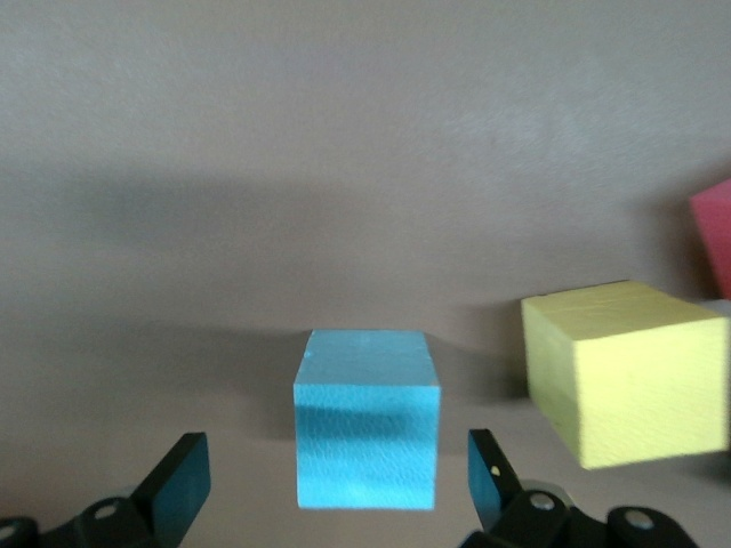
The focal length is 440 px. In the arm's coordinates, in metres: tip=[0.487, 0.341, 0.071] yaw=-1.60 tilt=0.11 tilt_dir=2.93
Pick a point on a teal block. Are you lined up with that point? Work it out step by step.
Teal block: pixel (367, 385)
Where the gripper would land: (341, 415)
Offset right in the image ≈ 0.011 m
Offset up in the image ≈ 0.012 m
Image right, in the arm's axes = (cos(yaw), sin(yaw)) = (cos(-1.60), sin(-1.60)) = (-0.029, -1.000)
Image up, in the arm's axes = (-sin(yaw), cos(yaw)) = (1.000, -0.029)
Move = offset right * image right + offset up * image up = 0.011 * (-0.029, -1.000) + 0.012 * (1.000, -0.029) = (0.012, -0.011) m
Goal = tip + move = (0.487, 0.341) + (0.012, -0.011) = (0.499, 0.330) m
Distance to move = sqrt(0.012^2 + (-0.011)^2) = 0.016 m
Lined up (within 0.02 m)? 0.016 < 0.02, so yes
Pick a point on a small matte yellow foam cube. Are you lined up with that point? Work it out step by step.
Small matte yellow foam cube: pixel (628, 360)
Where the gripper would land: (341, 415)
Offset right in the image ≈ 0.115 m
Offset up in the image ≈ 0.021 m
Image right, in the arm's axes = (cos(yaw), sin(yaw)) = (cos(-1.60), sin(-1.60)) = (-0.029, -1.000)
Image up, in the arm's axes = (-sin(yaw), cos(yaw)) = (1.000, -0.029)
Move = offset right * image right + offset up * image up = 0.115 * (-0.029, -1.000) + 0.021 * (1.000, -0.029) = (0.018, -0.116) m
Goal = tip + move = (0.487, 0.341) + (0.018, -0.116) = (0.505, 0.225) m
Distance to move = sqrt(0.018^2 + (-0.116)^2) = 0.117 m
Lined up (within 0.02 m)? 0.117 >= 0.02, so no
